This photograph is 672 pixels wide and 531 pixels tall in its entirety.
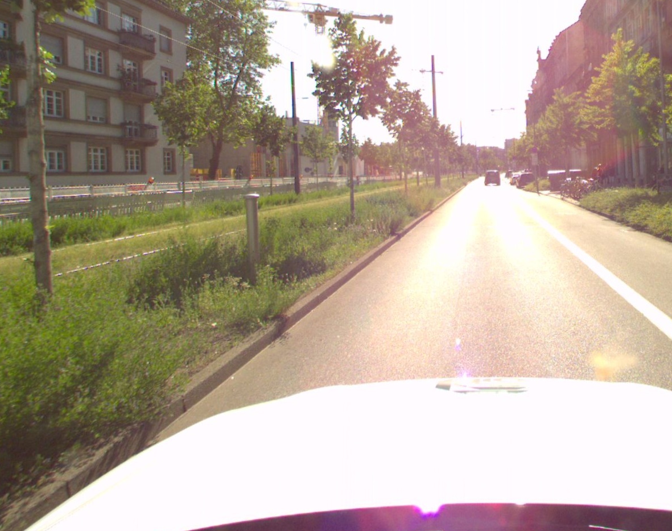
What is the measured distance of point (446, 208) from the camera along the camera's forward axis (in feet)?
78.1

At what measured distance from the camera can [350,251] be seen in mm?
10409

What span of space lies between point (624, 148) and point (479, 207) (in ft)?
72.0

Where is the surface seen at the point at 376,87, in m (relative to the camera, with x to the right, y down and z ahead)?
(0.97, -4.18, 12.96)

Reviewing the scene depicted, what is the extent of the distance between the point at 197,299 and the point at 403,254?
4.80m

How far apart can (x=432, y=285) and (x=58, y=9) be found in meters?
5.10

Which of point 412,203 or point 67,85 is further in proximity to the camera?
point 67,85

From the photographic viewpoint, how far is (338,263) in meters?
9.23

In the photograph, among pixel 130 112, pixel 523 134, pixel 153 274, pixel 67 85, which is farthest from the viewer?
pixel 523 134

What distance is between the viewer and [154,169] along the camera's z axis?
45465mm

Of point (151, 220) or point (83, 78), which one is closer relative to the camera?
point (151, 220)

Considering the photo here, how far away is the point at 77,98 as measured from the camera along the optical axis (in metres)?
37.7

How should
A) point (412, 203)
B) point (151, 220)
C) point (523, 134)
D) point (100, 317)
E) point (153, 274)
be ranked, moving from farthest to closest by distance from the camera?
point (523, 134)
point (151, 220)
point (412, 203)
point (153, 274)
point (100, 317)

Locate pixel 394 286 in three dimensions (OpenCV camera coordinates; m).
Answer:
(0.84, 0.28, 7.84)

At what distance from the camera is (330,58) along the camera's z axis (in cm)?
1318

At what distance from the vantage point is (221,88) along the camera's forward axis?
52.5 meters

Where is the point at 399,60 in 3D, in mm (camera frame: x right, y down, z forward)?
(1544, -4969, 13183)

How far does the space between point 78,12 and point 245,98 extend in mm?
51154

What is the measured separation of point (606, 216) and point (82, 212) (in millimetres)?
18151

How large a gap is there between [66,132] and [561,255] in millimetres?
34579

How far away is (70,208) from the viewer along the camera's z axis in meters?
21.3

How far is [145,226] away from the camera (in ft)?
68.7
